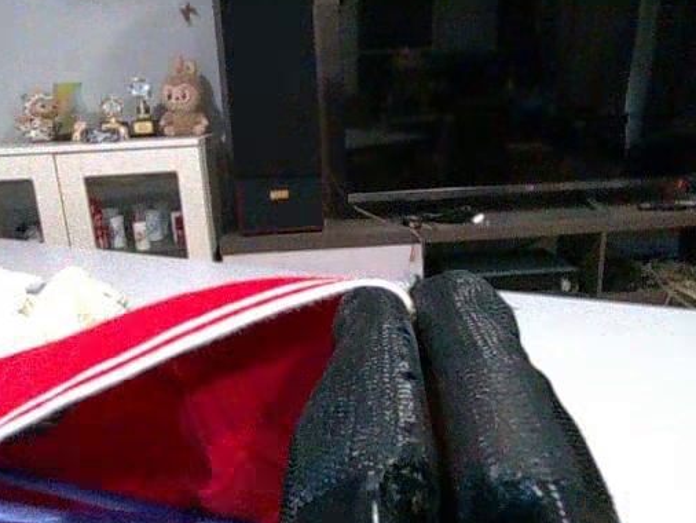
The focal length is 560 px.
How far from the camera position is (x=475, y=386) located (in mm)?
66

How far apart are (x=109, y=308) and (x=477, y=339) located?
68.1cm

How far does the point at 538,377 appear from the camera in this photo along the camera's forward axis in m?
0.068

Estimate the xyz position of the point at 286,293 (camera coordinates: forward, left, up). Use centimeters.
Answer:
(10.0, 1.1, -0.6)

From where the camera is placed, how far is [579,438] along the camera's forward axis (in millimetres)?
63

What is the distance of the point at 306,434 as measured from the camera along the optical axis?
0.211 ft

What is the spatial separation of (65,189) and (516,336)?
4.561ft

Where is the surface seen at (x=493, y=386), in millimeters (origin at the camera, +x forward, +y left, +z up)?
(65, -17, -15)

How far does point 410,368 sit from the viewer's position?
6.8 cm

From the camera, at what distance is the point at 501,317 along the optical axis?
0.267 feet

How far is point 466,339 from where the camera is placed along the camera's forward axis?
75 millimetres

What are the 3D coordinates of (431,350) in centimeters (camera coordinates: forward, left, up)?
(8.0, -1.2, -1.3)

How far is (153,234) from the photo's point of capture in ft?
4.532

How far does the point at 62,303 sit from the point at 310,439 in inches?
26.17

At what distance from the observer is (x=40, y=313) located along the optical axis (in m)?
0.626
